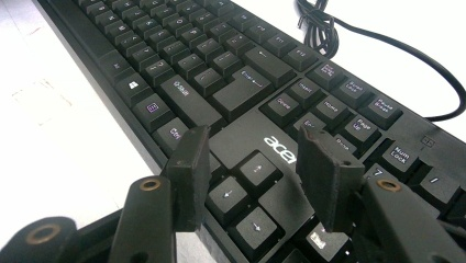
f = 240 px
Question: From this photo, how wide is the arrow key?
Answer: 1.8 cm

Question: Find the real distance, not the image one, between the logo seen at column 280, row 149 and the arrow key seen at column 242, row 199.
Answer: 3.4 cm

